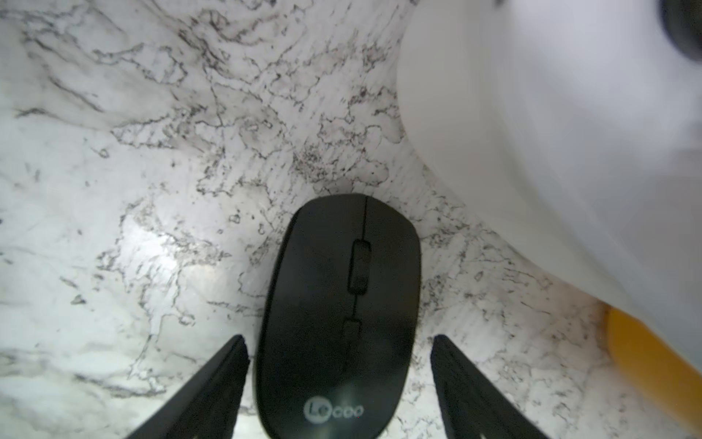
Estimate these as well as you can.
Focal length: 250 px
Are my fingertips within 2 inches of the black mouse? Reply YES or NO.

YES

